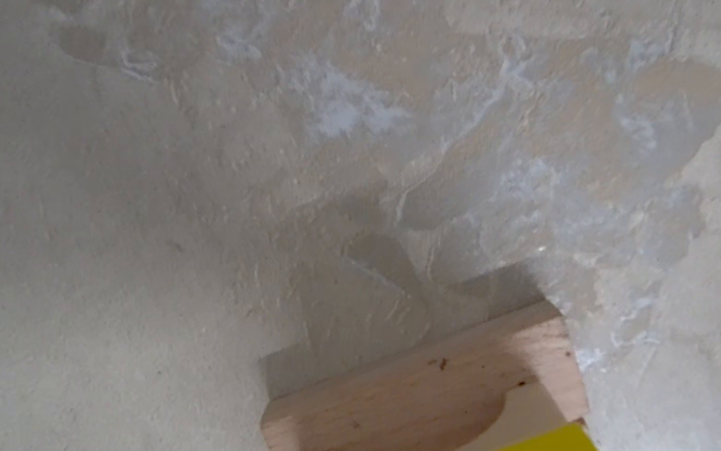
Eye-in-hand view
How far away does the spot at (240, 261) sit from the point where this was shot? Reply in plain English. I'd say 15.4 cm.
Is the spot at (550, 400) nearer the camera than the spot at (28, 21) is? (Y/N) Y
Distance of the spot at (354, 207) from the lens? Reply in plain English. The spot at (354, 207) sits about 15.2 cm away.
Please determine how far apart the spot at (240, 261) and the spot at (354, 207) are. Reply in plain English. 3.1 cm or so.
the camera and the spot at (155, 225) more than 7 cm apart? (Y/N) Y
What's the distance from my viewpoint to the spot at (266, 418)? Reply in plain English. The camera is 14.6 cm from the spot at (266, 418).
